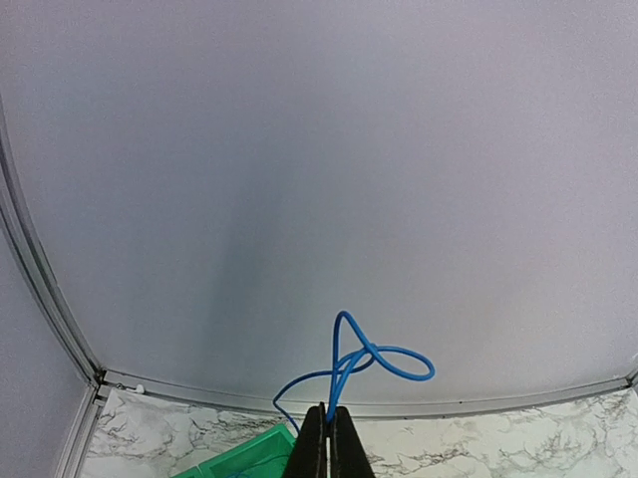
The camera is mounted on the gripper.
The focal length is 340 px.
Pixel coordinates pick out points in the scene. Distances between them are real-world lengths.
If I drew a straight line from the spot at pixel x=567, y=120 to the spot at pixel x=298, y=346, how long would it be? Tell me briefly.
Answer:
About 39.2cm apart.
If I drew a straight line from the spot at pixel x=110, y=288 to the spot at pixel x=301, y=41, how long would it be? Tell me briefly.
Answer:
About 35.4cm apart.
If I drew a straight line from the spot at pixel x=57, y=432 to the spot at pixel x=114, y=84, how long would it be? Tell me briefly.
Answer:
About 50.7cm apart.
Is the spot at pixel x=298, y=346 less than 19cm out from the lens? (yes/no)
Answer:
no
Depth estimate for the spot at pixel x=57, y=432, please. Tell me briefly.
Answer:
Depth: 35.2cm.
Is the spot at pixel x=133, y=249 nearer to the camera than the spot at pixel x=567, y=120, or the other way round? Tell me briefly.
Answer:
Should be the spot at pixel x=567, y=120.
